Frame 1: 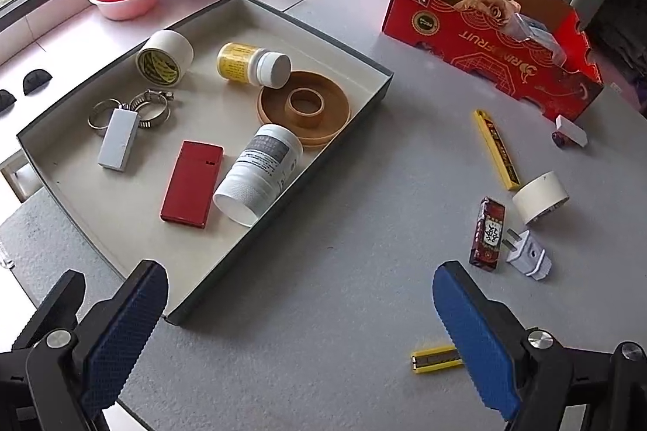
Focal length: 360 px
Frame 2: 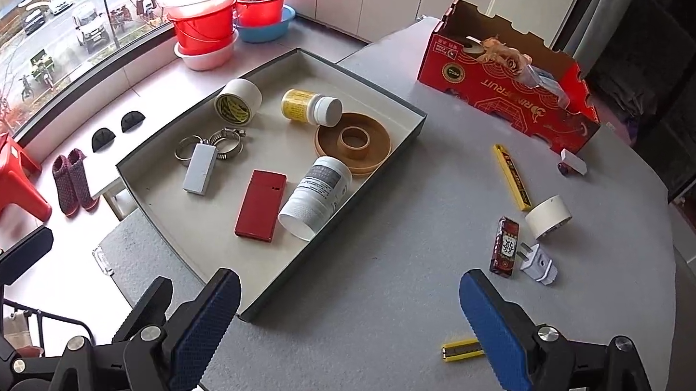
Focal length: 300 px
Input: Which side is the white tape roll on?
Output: Right
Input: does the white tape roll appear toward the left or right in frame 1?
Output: Right
